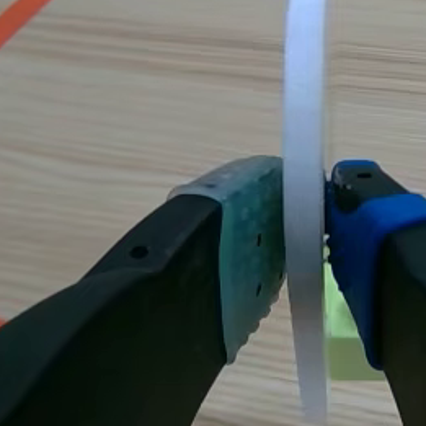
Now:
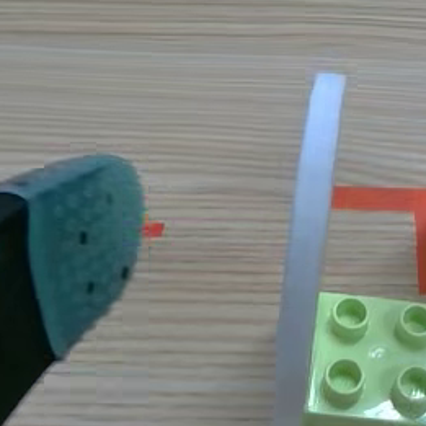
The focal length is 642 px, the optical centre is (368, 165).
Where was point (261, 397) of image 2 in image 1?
out of view
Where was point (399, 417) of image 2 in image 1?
out of view
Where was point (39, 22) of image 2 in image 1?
[259, 67]
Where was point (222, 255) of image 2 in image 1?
hidden
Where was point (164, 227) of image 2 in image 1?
hidden
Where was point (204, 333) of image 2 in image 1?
hidden
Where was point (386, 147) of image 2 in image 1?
out of view
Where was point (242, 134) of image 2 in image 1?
out of view
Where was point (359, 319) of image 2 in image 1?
out of view
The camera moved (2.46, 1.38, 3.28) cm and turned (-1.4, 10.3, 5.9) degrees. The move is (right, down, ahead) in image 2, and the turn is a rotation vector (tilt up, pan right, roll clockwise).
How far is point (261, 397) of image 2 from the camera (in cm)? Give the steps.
Match in image 1: out of view, so can't triangulate
Depth ≈ 16.6 cm
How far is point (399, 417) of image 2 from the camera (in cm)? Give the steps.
Match in image 1: out of view, so can't triangulate
Depth ≈ 14.2 cm
